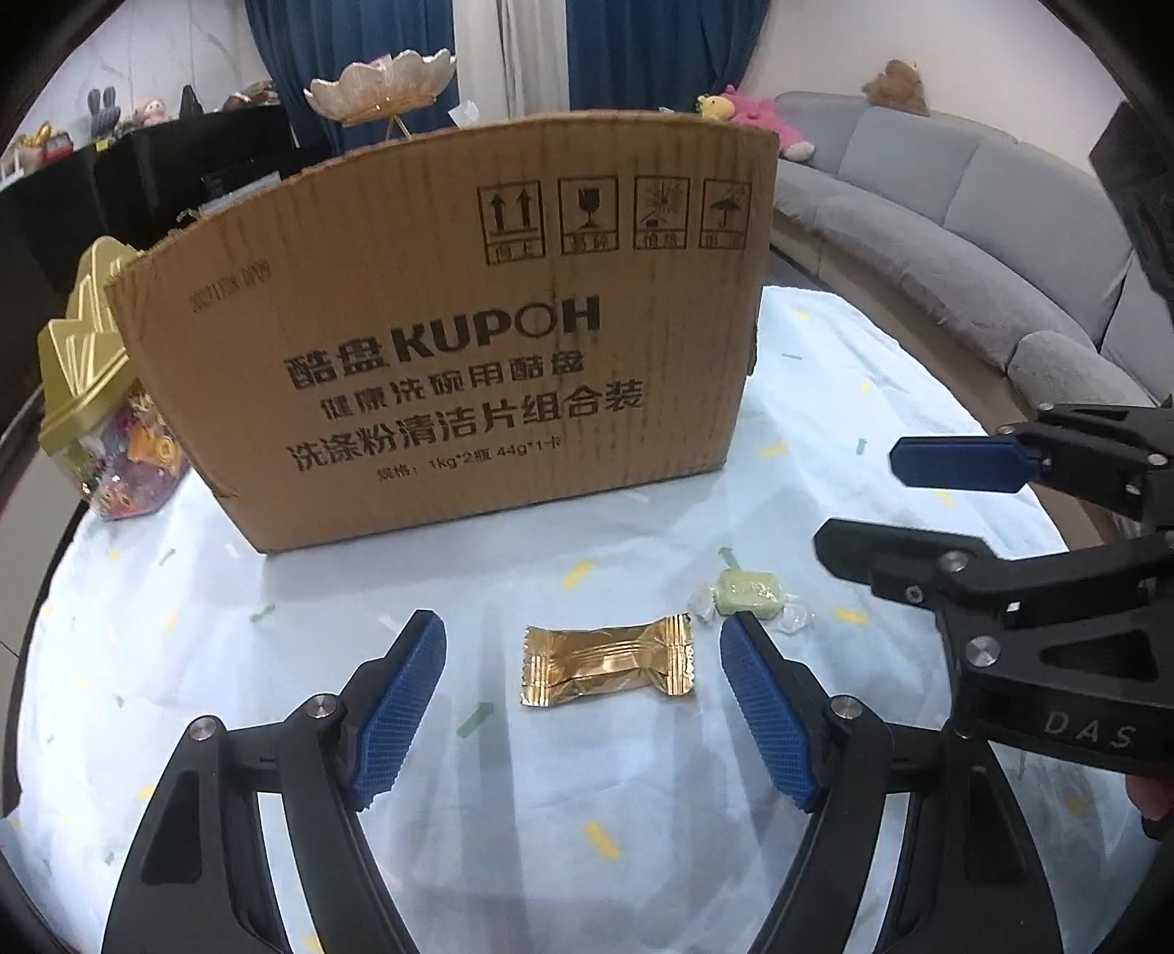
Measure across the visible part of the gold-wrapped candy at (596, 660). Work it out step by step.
Actual size ≈ 5.8 cm
Edge pixels: (522, 666), (694, 653)
Apparent size = sqrt((694 - 522)^2 + (666 - 653)^2) = 172 px
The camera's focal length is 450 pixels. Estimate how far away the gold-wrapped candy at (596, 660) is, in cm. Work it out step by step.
Distance from the camera = focal length * actual size / apparent size = 450 * 5.8 / 172 = 15.2 cm
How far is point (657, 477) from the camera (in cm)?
20.0
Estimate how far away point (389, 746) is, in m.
0.075
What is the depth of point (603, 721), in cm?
13.5
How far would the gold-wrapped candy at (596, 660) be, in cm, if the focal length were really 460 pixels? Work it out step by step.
Distance from the camera = focal length * actual size / apparent size = 460 * 5.8 / 172 = 15.5 cm
